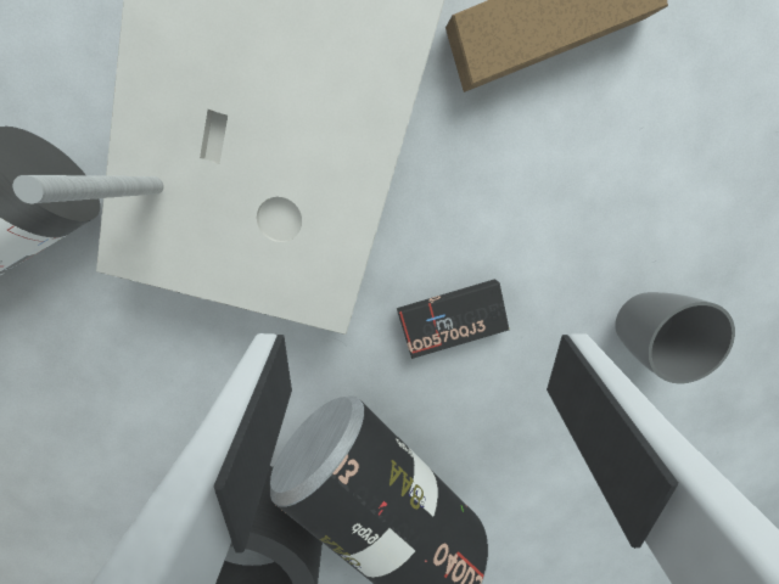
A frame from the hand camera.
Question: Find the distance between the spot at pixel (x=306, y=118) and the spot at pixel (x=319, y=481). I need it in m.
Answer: ~0.160m

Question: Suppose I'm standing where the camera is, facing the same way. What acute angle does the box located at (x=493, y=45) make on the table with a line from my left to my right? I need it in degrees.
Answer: ~21 deg

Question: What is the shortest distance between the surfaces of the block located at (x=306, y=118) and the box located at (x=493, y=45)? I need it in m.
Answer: ~0.006m

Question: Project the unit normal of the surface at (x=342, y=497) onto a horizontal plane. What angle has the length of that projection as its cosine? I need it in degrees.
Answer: ~74 deg

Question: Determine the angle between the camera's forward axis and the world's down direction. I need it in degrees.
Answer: ~17 deg

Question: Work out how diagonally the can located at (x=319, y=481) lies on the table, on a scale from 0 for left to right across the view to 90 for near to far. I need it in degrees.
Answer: ~50 deg

